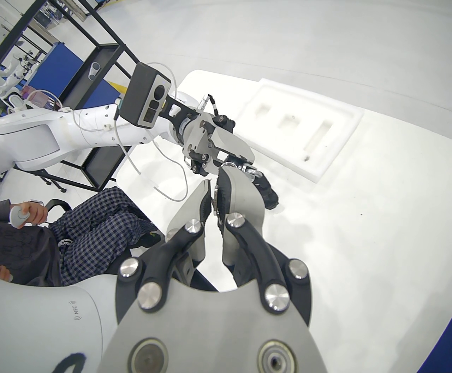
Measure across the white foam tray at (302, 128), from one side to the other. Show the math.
Real size ≈ 21.9 cm
Opposite edges: (274, 160), (313, 92)
Size in the image = √((313 - 274)² + (160 - 92)²) = 78 px
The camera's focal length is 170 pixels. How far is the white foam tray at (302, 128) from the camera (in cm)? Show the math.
Depth = focal length × real size / size in the image = 170 × 21.9 / 78 = 47.7 cm
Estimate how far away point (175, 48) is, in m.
1.90
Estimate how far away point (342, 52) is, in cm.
113.1
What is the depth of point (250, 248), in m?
0.07
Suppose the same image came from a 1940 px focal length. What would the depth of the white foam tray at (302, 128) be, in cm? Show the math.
Depth = focal length × real size / size in the image = 1940 × 21.9 / 78 = 544.7 cm
